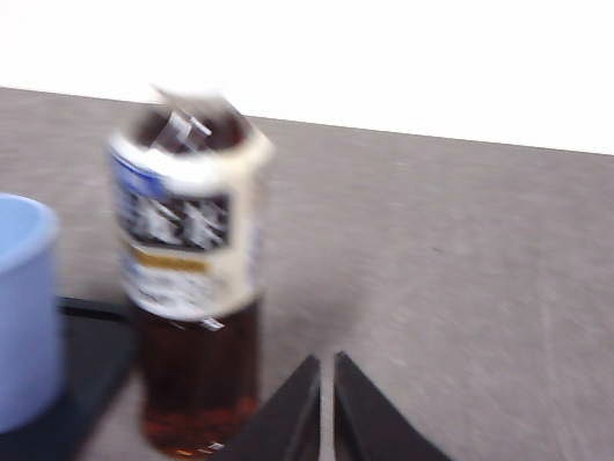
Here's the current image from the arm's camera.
width across the bottle ... 6 centimetres
the bottle camera distance ... 19 centimetres
